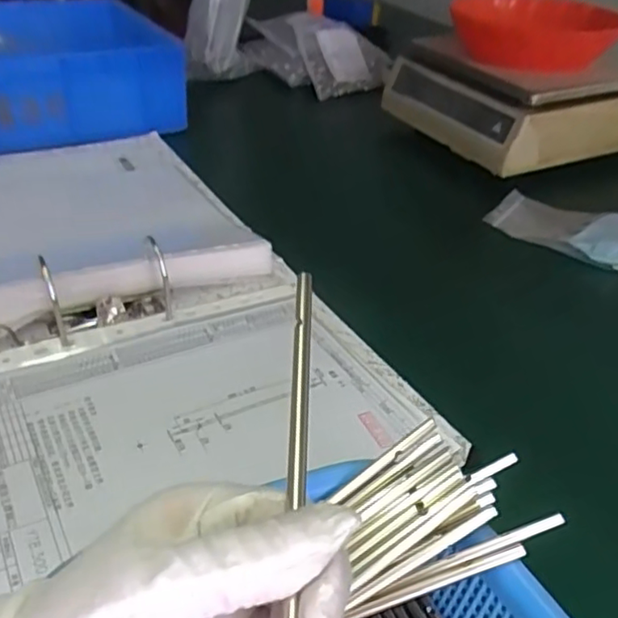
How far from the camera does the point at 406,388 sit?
460mm

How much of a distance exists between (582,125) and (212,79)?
541 mm

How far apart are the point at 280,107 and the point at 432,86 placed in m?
0.32

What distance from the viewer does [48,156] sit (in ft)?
2.33

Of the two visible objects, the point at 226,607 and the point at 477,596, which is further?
the point at 477,596

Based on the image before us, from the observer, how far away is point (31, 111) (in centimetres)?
69.8

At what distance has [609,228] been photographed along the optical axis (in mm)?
652

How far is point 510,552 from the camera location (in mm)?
259

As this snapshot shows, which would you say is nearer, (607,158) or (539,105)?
(539,105)

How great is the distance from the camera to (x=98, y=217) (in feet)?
2.00

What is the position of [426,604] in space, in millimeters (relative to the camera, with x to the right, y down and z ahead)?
(59, 148, 295)

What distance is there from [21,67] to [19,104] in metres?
0.04

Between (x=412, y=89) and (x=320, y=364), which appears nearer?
(x=320, y=364)

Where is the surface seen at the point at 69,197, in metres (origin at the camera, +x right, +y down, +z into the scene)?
(-0.245, -0.112, 0.645)

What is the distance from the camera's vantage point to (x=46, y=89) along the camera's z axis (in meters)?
0.69

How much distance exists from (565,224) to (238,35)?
635mm

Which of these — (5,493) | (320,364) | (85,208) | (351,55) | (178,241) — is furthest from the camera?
(351,55)

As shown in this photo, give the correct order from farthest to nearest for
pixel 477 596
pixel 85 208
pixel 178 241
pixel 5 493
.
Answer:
pixel 85 208 > pixel 178 241 > pixel 5 493 > pixel 477 596

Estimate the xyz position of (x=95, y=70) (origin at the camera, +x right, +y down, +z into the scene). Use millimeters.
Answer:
(-237, -262, 718)

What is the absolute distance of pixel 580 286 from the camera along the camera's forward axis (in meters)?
0.63

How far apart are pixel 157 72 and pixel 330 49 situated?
12.88 inches

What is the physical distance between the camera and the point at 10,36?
0.78m

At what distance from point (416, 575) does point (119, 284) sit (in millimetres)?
330
